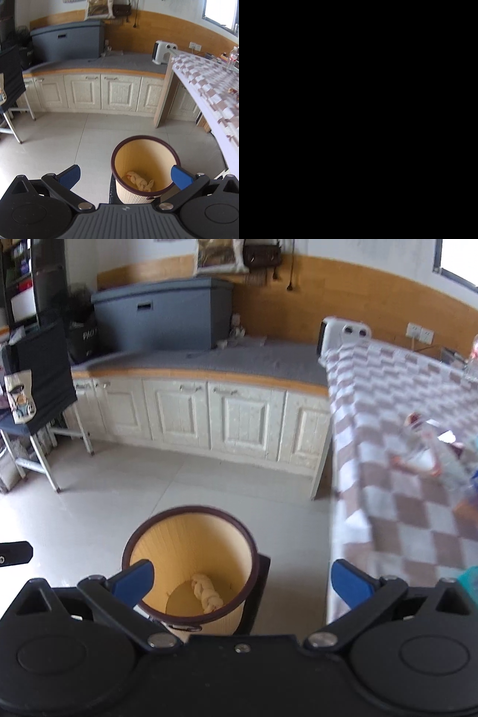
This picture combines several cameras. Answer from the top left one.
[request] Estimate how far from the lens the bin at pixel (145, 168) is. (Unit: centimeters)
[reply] Looks like 64.1 cm.
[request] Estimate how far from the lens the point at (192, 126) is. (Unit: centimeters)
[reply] Looks like 136.7 cm.
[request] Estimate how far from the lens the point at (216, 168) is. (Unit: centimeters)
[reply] Looks like 96.3 cm.
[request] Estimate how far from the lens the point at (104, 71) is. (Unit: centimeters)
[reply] Looks like 108.9 cm.
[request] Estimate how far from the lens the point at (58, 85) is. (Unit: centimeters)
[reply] Looks like 119.6 cm.
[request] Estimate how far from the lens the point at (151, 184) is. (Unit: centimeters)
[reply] Looks like 60.2 cm.
